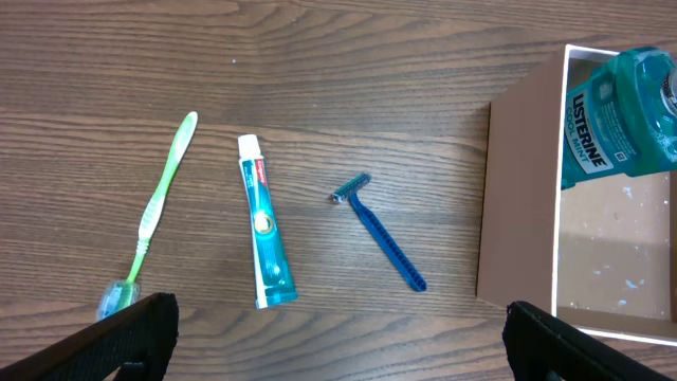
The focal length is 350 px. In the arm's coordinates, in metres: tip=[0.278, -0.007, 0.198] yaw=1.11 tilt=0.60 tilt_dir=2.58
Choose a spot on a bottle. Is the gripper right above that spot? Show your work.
Bottle: pixel (621, 106)
Spot straight below the gripper: (322, 264)
Gap right in the picture ~ 0.176 m
Gap up in the picture ~ 0.101 m
Picture right, in the arm's axes = (cos(yaw), sin(yaw)) = (cos(1.11), sin(1.11)) = (0.445, 0.896)
Picture up, in the arm's axes = (-sin(yaw), cos(yaw)) = (-0.896, 0.445)
Move = gap right * picture right + gap up * picture up = 0.176 * (0.445, 0.896) + 0.101 * (-0.896, 0.445) = (-0.012, 0.203) m
Goal = tip + move = (0.278, -0.007) + (-0.012, 0.203) = (0.266, 0.196) m
Length of the move = sqrt((-0.012)**2 + 0.203**2) = 0.203 m
Lined up (within 0.02 m)? 0.203 >= 0.02, so no
